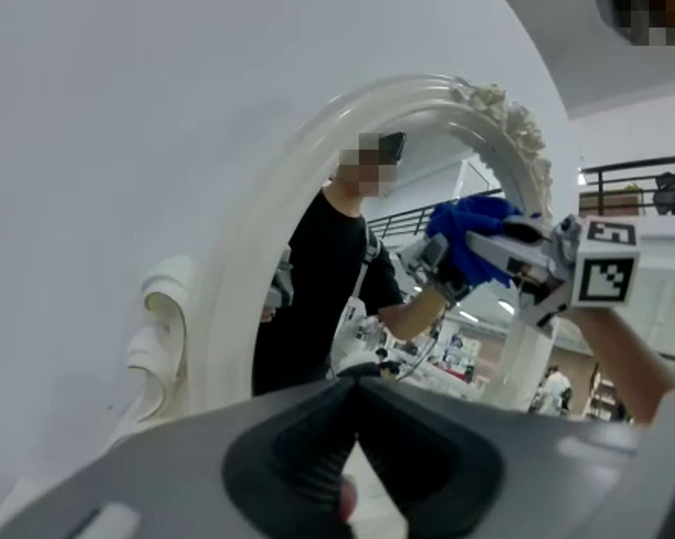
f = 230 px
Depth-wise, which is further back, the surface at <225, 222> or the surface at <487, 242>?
The surface at <487, 242>
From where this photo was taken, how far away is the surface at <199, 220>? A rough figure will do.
173 mm
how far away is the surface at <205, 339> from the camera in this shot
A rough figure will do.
152 mm
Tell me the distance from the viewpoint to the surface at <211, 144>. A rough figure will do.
168 mm
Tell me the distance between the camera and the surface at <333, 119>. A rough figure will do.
173 mm
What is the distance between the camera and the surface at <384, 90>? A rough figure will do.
186 mm
